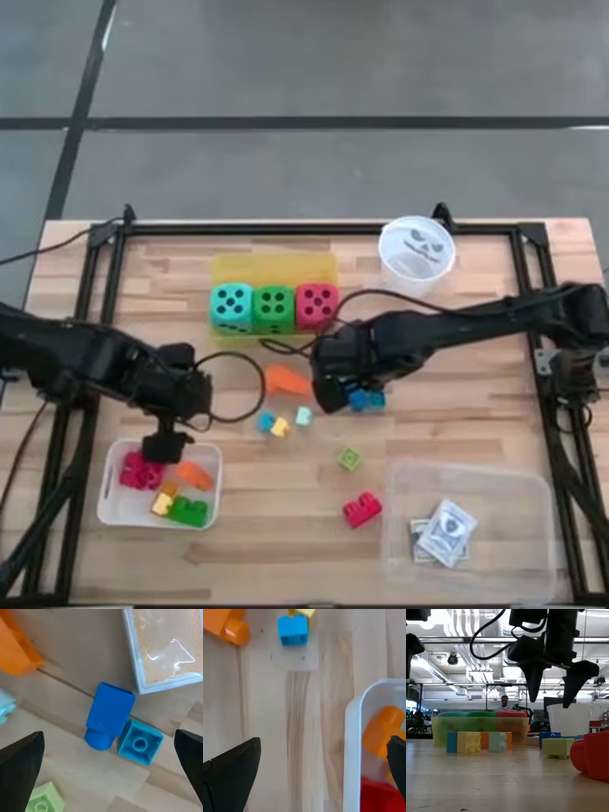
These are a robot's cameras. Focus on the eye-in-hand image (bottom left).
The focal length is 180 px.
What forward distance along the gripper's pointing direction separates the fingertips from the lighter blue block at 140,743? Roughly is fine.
5 cm
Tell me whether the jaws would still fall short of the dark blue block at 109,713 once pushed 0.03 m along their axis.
yes
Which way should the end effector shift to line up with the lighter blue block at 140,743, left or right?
right
